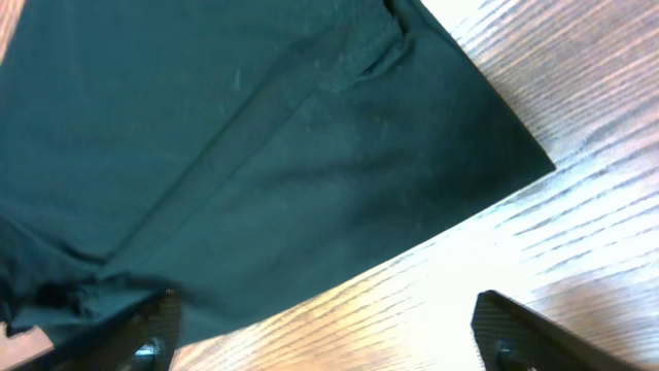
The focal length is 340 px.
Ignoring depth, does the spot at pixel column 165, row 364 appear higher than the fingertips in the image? no
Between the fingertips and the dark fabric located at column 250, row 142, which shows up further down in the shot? the fingertips
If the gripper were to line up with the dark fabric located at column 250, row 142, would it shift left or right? left
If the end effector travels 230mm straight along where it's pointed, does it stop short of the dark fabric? no
